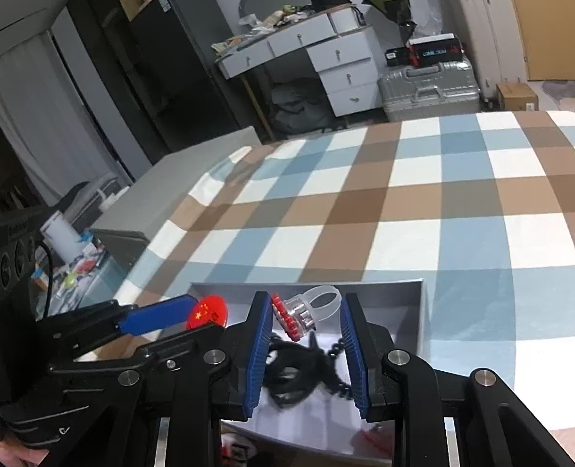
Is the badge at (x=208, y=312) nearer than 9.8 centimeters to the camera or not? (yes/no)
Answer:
No.
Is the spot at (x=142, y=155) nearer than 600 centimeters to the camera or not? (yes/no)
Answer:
Yes.
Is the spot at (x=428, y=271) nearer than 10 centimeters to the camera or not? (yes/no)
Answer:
No.
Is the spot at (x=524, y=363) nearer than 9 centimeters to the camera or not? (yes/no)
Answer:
No.
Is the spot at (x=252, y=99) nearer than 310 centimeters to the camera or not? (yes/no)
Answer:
Yes.
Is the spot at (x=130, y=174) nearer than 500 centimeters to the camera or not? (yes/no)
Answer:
Yes.
